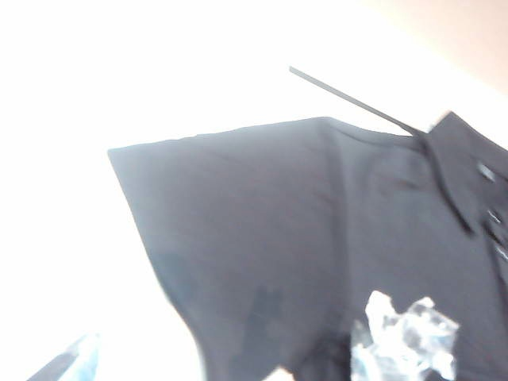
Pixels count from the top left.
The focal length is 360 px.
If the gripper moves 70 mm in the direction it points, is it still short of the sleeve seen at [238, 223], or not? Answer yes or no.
Yes
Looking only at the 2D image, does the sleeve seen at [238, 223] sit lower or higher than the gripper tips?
Higher
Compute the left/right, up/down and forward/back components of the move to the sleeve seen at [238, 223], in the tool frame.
Left: 7 mm; down: 55 mm; forward: 134 mm
